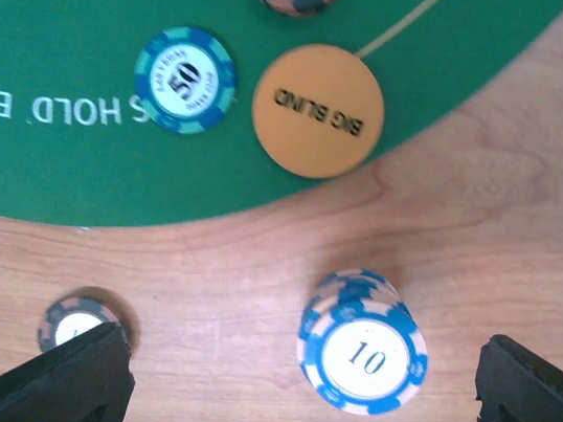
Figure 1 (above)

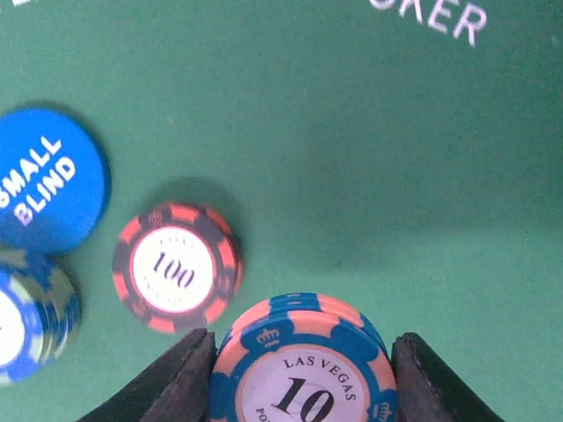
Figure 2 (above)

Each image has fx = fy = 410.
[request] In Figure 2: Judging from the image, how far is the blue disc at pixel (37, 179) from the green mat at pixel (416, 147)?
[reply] 4.9 inches
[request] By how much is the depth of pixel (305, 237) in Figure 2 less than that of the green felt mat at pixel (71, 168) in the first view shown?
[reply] 1.7 inches
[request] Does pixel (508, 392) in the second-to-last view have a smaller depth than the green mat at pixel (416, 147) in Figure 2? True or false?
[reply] true
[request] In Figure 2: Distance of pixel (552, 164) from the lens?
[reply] 4.8 inches
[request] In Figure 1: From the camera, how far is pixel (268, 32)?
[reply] 6.1 inches
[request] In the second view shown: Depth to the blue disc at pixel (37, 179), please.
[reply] 5.5 inches
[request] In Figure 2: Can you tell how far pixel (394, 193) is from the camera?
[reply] 5.0 inches
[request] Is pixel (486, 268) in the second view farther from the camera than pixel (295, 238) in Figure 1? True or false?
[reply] false
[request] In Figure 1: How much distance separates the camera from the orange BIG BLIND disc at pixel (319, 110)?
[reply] 6.0 inches
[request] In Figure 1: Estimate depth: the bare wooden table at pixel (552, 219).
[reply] 5.9 inches
